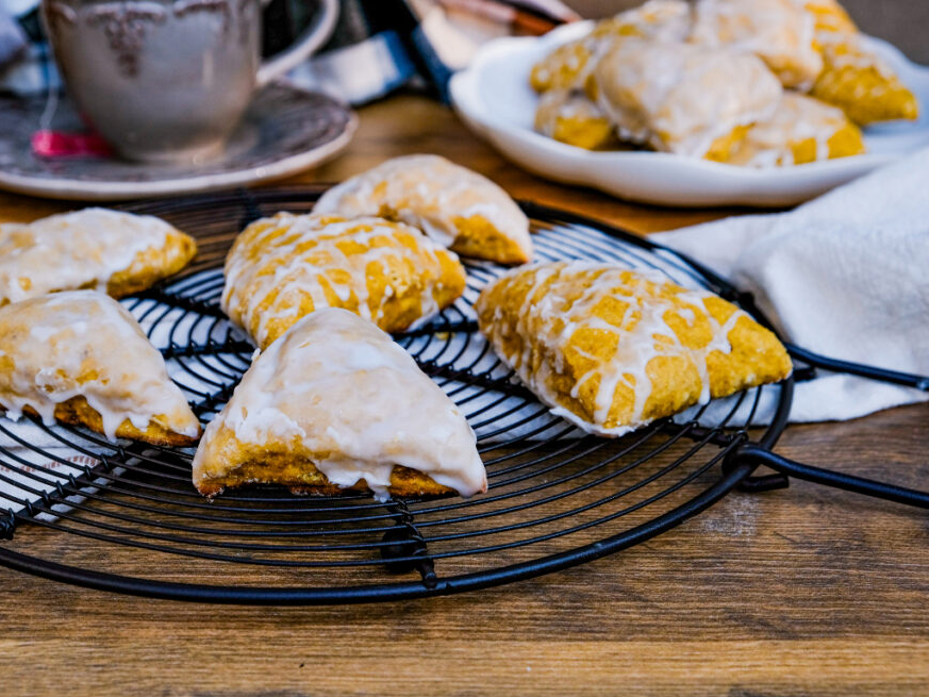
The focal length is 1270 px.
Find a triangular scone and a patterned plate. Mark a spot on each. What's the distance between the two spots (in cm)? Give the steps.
Triangular scone: at (621, 344), depth ~ 34.1 cm
Patterned plate: at (244, 160), depth ~ 50.5 cm
Difference across the image ~ 14.2 cm
Depth difference = 50.5 - 34.1 = 16.4 cm
Total distance = sqrt(difference across the image**2 + depth difference**2) = sqrt(14.2**2 + 16.4**2) = 21.7 cm
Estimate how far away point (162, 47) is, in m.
0.472
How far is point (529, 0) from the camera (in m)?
0.618
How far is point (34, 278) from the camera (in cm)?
38.3
